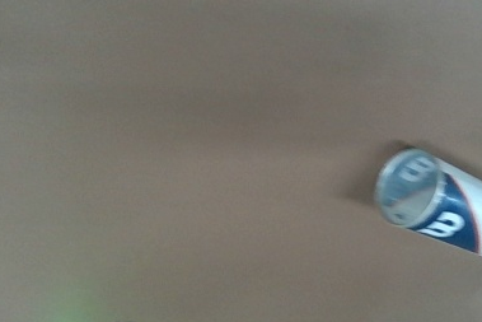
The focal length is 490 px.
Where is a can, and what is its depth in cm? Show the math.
Pixel: (462, 210)
Edge pixels: (447, 244), (478, 180)
Size in pixels = √((478 - 447)² + (244 - 180)²) = 71 px
Actual size ≈ 7.0 cm
Distance = focal length · actual size / size in pixels = 490 · 7.0 / 71 = 48.3 cm
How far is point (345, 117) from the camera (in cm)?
43.5
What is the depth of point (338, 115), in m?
0.432
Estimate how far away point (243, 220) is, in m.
0.479
